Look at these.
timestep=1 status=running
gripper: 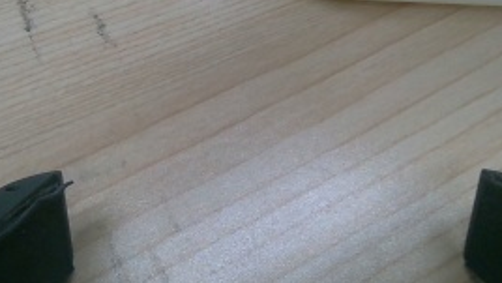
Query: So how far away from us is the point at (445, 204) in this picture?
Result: 0.105 m
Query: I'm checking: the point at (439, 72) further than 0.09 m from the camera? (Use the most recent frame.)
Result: yes
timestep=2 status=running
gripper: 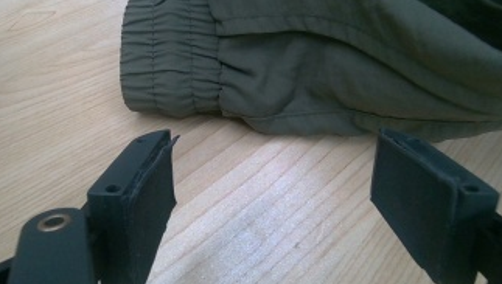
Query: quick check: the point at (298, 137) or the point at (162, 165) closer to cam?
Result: the point at (162, 165)
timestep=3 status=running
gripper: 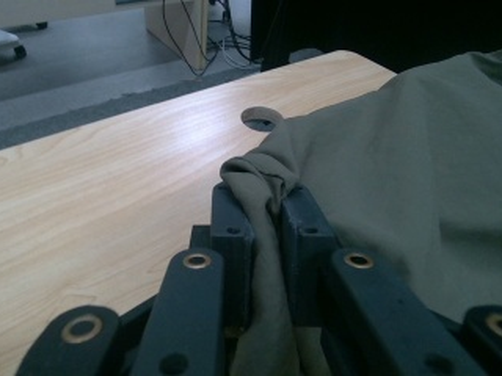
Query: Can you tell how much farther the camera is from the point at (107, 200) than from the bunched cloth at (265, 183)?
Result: 0.177 m
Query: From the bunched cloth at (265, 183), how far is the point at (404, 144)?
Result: 0.108 m
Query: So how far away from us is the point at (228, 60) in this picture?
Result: 1.762 m
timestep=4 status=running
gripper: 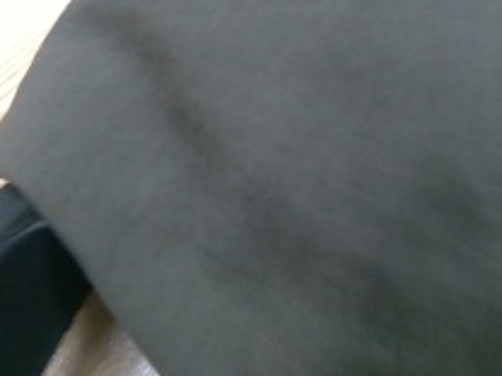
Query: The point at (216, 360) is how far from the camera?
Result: 0.075 m
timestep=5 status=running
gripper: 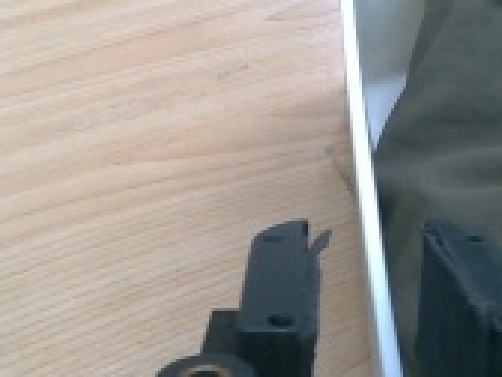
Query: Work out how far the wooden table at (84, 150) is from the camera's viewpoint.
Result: 0.250 m
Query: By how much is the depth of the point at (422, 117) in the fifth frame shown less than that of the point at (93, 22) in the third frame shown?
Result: 1.694 m
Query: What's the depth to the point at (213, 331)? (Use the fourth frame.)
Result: 0.075 m
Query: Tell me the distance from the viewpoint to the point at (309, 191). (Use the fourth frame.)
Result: 0.072 m
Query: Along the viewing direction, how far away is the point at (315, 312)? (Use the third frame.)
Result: 0.081 m
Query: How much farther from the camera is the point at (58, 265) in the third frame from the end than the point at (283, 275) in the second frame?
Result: 0.097 m
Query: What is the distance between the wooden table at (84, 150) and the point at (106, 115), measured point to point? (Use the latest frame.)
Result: 0.019 m
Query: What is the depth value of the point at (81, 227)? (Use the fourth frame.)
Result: 0.079 m
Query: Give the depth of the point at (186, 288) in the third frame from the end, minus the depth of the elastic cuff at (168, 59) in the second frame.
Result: -0.099 m
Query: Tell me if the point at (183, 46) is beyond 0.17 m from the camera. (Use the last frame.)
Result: yes
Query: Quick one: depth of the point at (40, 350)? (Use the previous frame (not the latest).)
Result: 0.079 m
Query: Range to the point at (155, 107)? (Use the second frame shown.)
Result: 0.166 m
